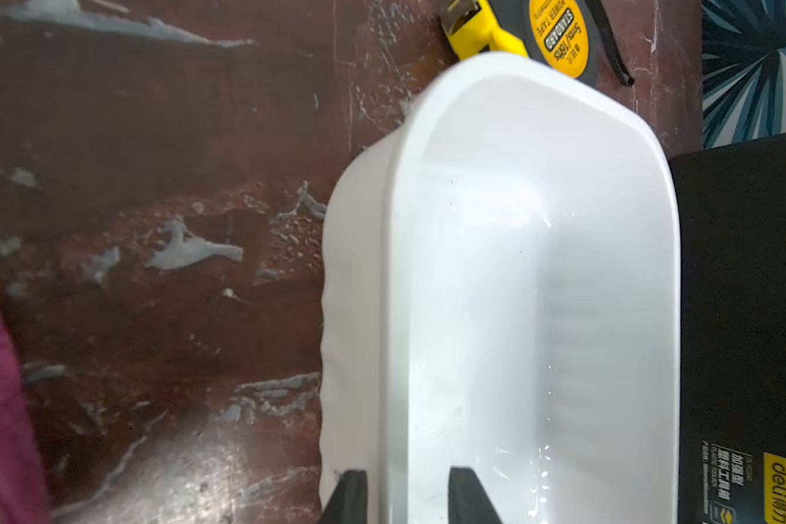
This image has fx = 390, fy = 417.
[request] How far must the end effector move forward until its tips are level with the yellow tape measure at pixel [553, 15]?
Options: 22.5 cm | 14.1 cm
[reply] 14.1 cm
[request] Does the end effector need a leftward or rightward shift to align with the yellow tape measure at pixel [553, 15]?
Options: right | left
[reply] right
